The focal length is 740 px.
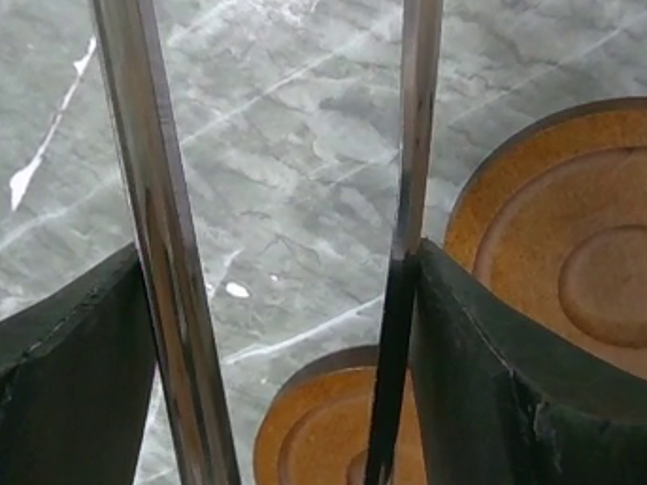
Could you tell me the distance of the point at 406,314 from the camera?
138mm

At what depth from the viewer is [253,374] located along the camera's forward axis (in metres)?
0.279

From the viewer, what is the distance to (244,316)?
0.267 meters

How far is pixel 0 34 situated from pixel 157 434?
16.6cm

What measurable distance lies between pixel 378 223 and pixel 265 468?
0.107 meters

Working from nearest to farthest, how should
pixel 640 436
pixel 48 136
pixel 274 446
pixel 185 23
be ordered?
pixel 640 436
pixel 185 23
pixel 48 136
pixel 274 446

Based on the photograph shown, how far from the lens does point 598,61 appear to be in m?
0.198

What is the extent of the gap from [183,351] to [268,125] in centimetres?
11.7

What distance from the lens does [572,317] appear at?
22.7 centimetres

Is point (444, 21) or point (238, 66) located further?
point (238, 66)

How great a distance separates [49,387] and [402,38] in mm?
152

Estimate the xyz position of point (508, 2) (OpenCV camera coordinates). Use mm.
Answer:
(50, -65, 196)

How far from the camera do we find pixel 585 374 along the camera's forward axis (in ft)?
0.270

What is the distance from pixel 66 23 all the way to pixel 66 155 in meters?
0.047

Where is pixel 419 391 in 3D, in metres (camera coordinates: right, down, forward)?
(0.016, 0.025, 0.127)

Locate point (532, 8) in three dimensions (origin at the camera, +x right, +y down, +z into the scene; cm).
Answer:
(5.7, -6.3, 19.5)

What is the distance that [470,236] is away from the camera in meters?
0.218

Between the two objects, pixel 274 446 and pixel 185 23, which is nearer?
pixel 185 23

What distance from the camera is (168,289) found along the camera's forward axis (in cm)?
12.5

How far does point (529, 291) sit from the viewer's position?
0.739 feet

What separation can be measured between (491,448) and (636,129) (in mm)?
142

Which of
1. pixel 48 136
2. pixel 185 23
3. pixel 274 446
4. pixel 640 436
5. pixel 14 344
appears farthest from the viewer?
pixel 274 446

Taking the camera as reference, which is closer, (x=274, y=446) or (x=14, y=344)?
(x=14, y=344)
